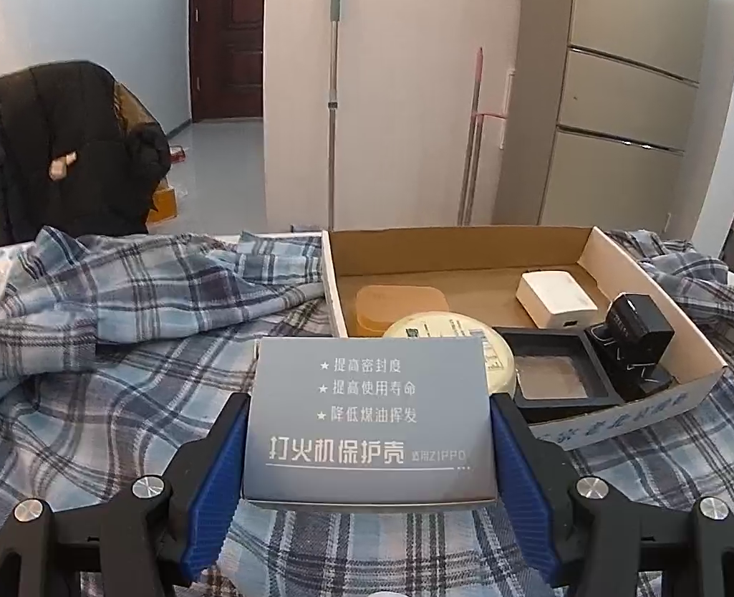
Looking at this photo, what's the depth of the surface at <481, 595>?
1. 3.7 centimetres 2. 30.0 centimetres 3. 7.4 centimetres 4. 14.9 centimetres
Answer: 4. 14.9 centimetres
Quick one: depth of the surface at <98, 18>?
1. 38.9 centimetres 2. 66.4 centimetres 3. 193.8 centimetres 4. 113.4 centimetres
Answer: 3. 193.8 centimetres
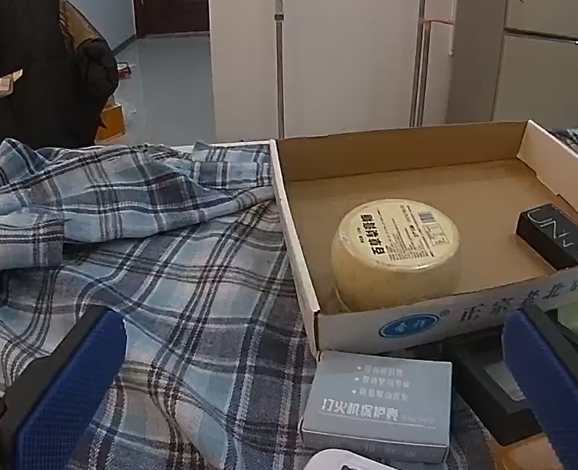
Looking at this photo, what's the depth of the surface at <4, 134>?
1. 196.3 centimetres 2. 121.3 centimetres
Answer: 2. 121.3 centimetres
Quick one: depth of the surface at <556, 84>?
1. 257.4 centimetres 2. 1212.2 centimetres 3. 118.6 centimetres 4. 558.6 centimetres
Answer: 3. 118.6 centimetres
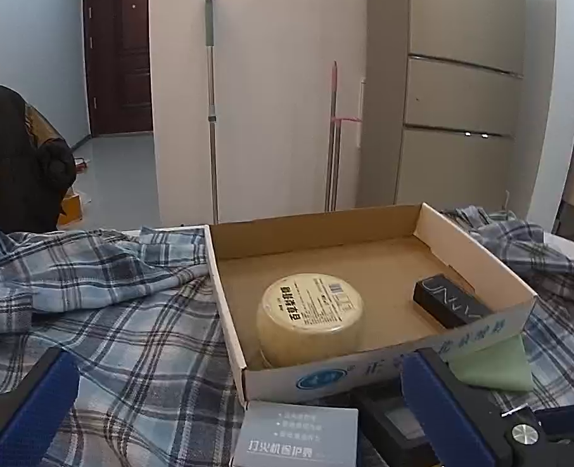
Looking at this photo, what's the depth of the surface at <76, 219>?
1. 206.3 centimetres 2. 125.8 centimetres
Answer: 1. 206.3 centimetres
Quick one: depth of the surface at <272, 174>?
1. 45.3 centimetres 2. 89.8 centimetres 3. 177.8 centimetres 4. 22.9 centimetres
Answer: 3. 177.8 centimetres
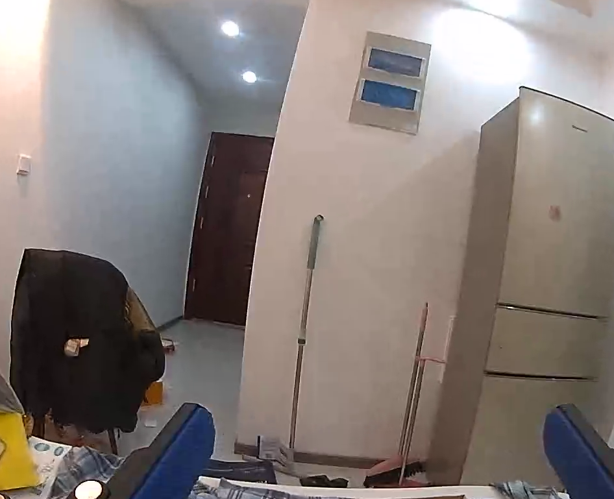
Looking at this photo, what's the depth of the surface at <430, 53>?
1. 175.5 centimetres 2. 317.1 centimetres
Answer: 1. 175.5 centimetres
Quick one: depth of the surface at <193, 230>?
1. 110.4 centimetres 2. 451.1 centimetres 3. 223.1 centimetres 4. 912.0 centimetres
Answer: 2. 451.1 centimetres
